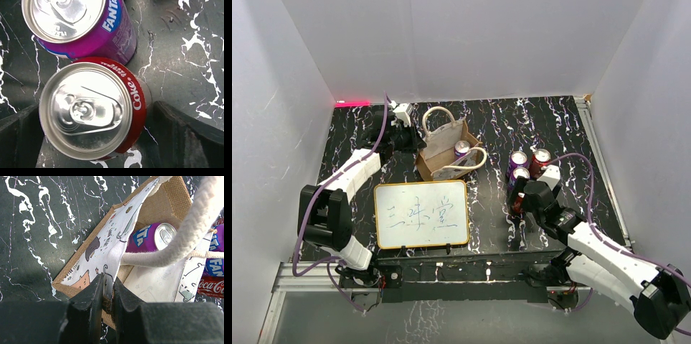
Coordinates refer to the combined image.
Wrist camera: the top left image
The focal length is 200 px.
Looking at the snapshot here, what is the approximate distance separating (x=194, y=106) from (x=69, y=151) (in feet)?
0.475

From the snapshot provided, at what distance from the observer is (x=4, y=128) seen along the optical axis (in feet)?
0.293

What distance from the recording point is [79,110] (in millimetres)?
107

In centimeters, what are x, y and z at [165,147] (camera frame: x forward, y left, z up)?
(12.3, -3.3, -3.9)

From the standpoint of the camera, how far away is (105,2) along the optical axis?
110mm

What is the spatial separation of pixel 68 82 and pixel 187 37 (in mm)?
151

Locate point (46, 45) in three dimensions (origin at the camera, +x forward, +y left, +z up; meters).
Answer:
(0.126, 0.042, 0.025)

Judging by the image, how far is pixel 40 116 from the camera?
0.112 meters

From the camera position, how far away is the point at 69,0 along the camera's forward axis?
11.4cm

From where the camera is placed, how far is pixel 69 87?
0.362ft

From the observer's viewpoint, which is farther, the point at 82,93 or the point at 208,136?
the point at 82,93

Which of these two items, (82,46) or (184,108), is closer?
(82,46)

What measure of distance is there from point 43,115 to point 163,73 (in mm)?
139

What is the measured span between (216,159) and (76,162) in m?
0.192

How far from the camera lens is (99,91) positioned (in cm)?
10.7

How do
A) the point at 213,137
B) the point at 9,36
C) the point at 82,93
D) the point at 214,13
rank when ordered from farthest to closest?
the point at 9,36 > the point at 214,13 > the point at 82,93 > the point at 213,137

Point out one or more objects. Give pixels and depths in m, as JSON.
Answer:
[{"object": "worktop", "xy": [213, 50], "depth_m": 0.203}, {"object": "upright Coke can", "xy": [86, 108], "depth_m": 0.106}]

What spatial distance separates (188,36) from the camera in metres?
0.208
